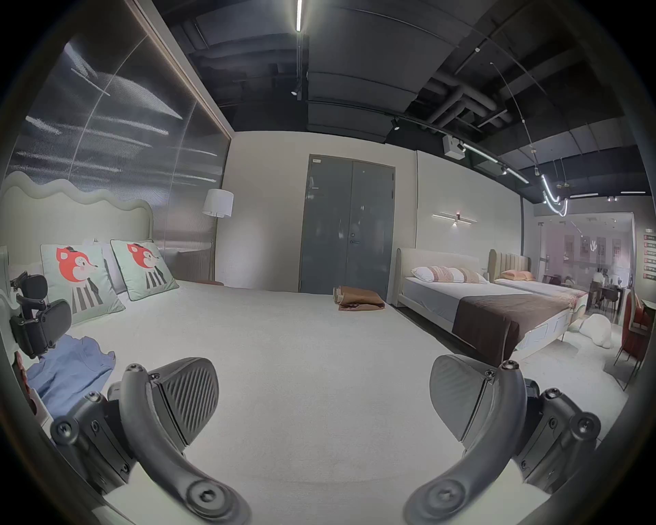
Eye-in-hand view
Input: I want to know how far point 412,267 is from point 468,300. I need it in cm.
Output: About 142.6 cm.
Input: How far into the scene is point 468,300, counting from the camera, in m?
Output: About 1.454 m.
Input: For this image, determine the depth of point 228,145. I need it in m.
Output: About 2.630 m.
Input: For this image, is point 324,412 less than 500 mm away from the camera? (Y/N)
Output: Y.
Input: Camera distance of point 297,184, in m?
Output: About 2.823 m.
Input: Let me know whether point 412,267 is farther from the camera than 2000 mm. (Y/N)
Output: Y.
